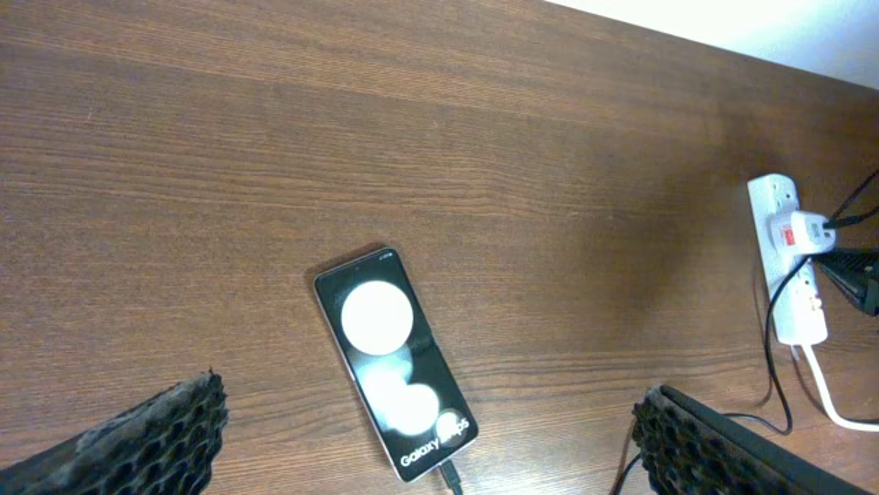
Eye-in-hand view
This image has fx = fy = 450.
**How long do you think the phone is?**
16.4 centimeters.

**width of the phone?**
6.8 centimeters.

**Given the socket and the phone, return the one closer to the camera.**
The phone.

